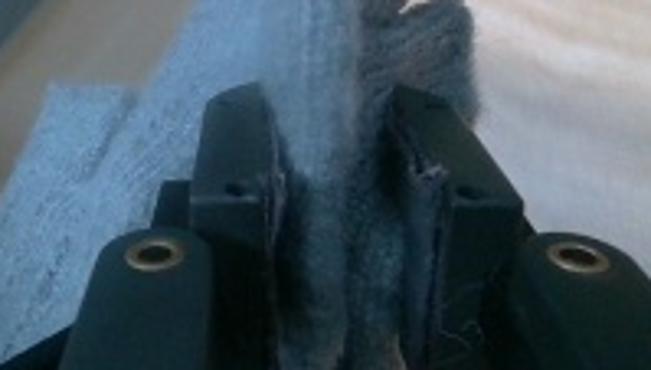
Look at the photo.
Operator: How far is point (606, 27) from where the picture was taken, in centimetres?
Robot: Roughly 23.1 cm
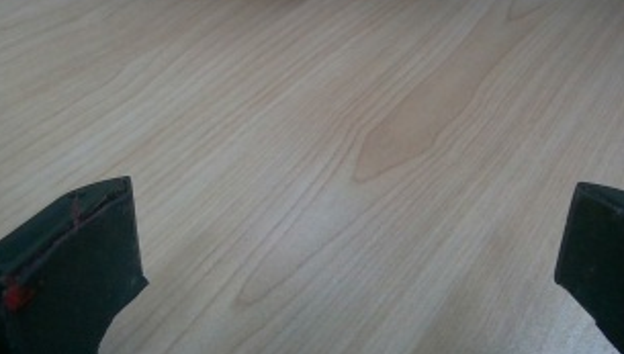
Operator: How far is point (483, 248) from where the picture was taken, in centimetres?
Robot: Roughly 13.8 cm
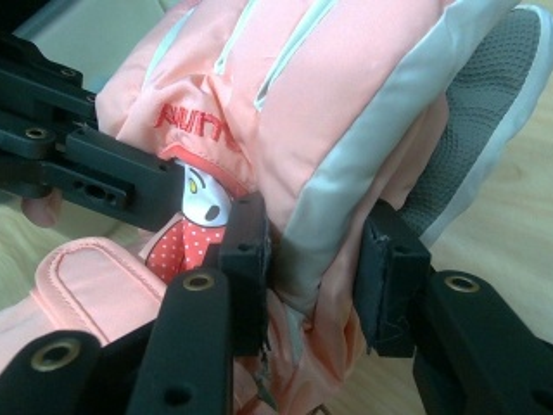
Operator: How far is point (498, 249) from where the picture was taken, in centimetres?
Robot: Roughly 19.7 cm
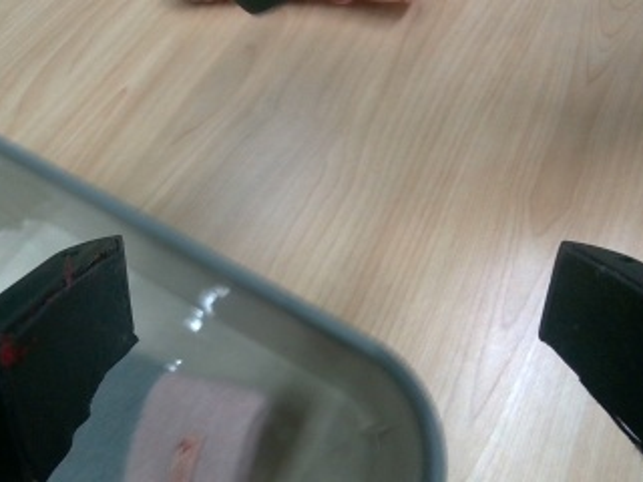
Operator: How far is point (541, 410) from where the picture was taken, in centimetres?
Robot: Roughly 21.7 cm
